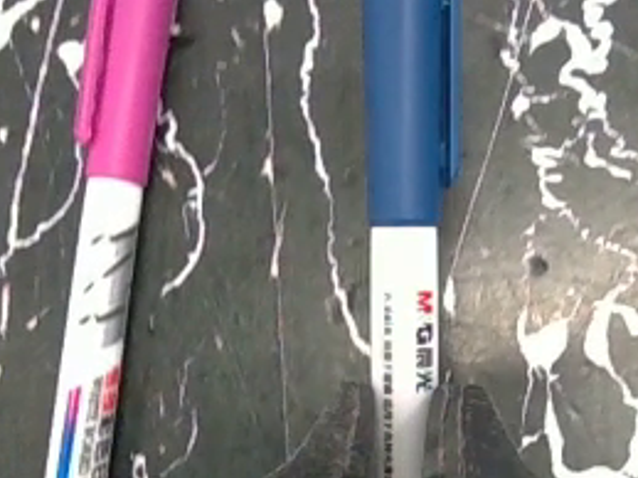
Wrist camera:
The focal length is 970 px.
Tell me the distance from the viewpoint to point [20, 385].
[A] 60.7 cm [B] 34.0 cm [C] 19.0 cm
C
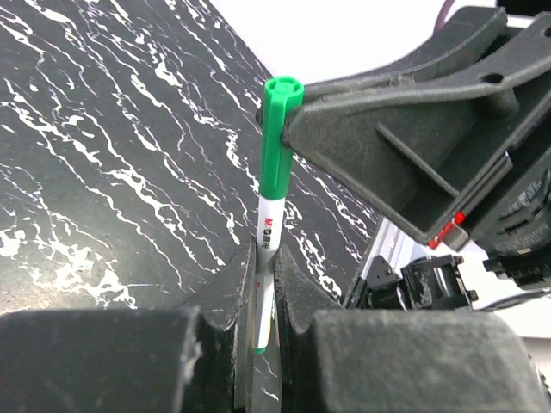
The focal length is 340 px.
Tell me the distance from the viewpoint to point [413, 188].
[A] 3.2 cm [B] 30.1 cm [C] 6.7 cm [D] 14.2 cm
D
